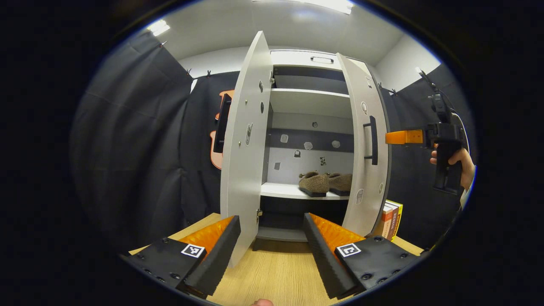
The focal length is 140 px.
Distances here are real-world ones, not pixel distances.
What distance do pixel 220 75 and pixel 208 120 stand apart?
53.4 cm

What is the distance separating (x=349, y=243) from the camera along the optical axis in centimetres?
6.9

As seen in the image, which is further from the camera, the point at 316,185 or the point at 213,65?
the point at 213,65

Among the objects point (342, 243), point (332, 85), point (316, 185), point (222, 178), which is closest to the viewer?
point (342, 243)

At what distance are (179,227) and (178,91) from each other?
1148mm

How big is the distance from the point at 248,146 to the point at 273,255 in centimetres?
53.6

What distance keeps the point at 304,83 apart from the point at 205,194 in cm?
109.7

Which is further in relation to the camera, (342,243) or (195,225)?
(195,225)

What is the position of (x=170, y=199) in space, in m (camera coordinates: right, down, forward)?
(-0.678, 0.333, 0.684)

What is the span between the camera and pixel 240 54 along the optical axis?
108.9 cm

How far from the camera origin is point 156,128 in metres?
0.598

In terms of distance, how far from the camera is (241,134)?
0.256 m

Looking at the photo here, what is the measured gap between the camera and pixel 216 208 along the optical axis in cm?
94.5

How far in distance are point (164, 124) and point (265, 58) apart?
2.469 ft

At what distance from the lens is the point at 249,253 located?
44.1cm

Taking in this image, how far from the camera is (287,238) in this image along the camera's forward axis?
1.537 ft

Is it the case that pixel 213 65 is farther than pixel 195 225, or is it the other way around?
pixel 213 65

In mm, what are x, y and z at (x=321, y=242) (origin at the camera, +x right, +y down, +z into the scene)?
(39, 77, 80)

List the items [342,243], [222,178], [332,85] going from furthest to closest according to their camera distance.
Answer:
1. [332,85]
2. [222,178]
3. [342,243]

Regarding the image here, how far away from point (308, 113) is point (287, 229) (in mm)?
689

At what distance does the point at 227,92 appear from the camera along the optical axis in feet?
3.116

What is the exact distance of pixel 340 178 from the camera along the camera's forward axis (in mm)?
407

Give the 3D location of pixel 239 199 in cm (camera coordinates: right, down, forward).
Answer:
(-6.7, 10.6, 27.1)
